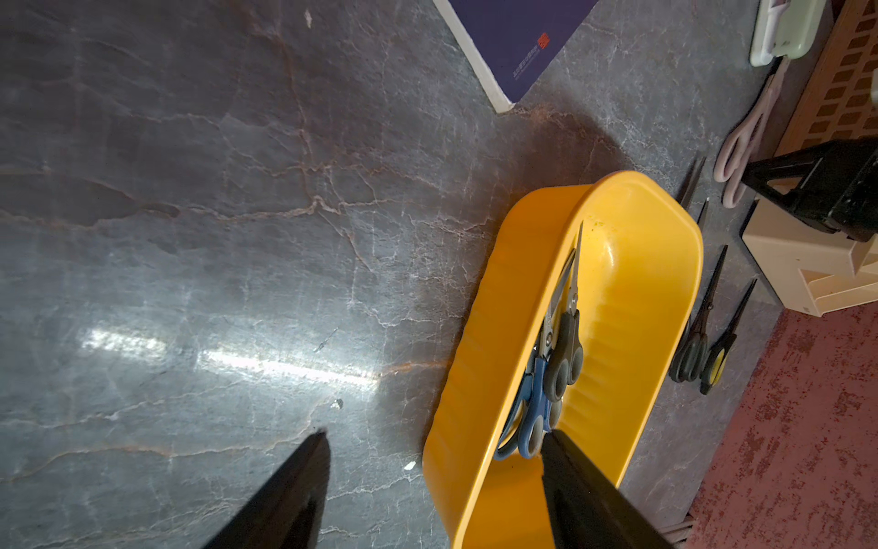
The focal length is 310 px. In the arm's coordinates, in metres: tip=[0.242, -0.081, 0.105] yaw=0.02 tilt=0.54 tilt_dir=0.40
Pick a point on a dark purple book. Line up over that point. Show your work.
Dark purple book: pixel (510, 35)
Spot straight below the gripper: (354, 324)
Error right in the picture: about 0.091 m
Error up in the picture: about 0.143 m
Picture right, in the arm's axes = (cos(yaw), sin(yaw)) = (cos(0.02), sin(0.02)) = (1.000, 0.020)
Picture up, in the arm's axes = (-sin(yaw), cos(yaw)) = (-0.020, 1.000)
Move = error right * picture right + error up * picture up = 0.091 * (1.000, 0.020) + 0.143 * (-0.020, 1.000) = (0.088, 0.145) m
Goal = tip + move = (0.242, -0.081) + (0.088, 0.145) = (0.330, 0.064) m
Length of the move = sqrt(0.088^2 + 0.145^2) = 0.170 m
Lined up already (within 0.02 m)? 0.170 >= 0.02, so no
